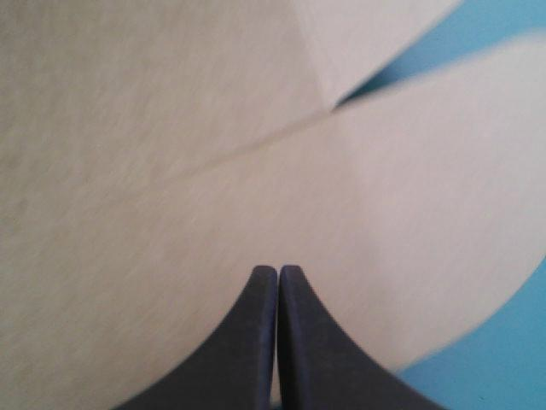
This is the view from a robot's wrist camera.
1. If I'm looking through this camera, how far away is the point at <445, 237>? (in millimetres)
About 219 mm
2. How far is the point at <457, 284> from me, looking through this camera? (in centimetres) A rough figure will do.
About 21 cm
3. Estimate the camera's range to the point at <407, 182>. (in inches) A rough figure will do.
About 9 in
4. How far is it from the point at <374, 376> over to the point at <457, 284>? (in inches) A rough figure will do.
About 6 in
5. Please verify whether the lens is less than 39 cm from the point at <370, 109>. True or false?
True
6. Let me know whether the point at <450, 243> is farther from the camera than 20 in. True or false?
False
